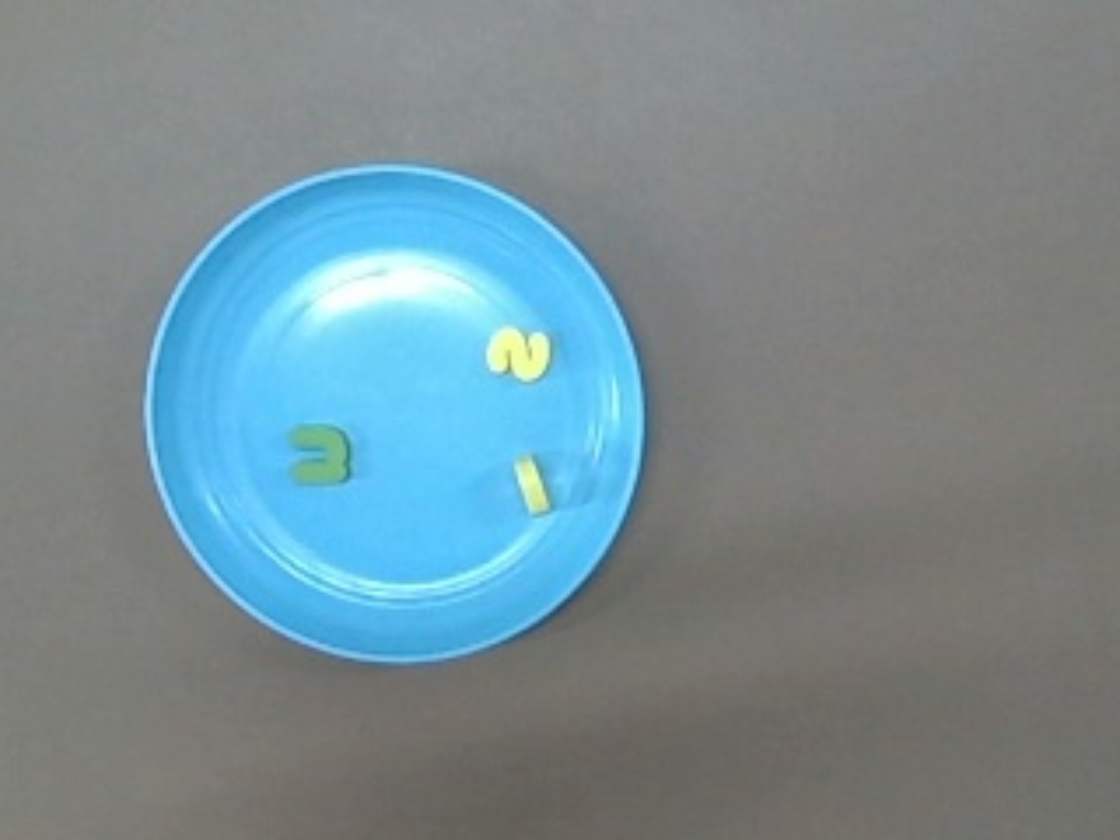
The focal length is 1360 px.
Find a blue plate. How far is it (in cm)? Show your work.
Pixel: (400, 488)
Opposite edges: (148, 413), (642, 413)
Span in pixels = 642 - 148 = 494 px
Real span: about 19.6 cm
Depth = focal length * real span / span in pixels = 1360 * 19.6 / 494 = 54.0 cm
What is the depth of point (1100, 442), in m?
0.555
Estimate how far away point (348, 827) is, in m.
0.589
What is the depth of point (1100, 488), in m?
0.558
